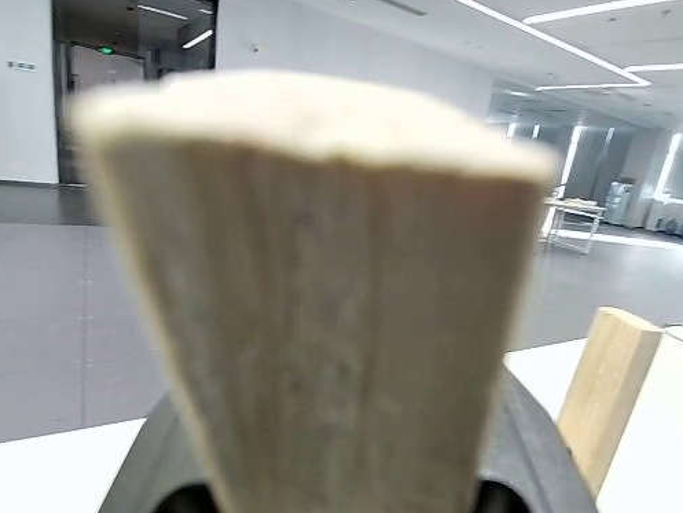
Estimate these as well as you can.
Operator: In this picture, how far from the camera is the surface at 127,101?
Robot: 4.4 centimeters.
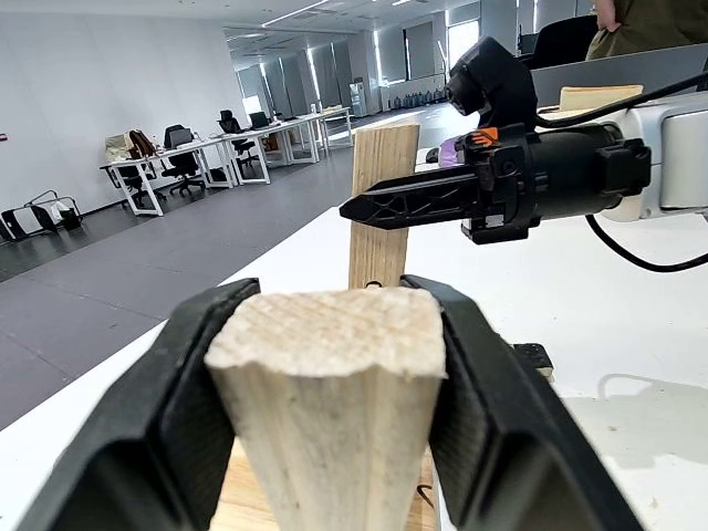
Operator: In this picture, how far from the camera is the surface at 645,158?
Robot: 16.8 centimeters.
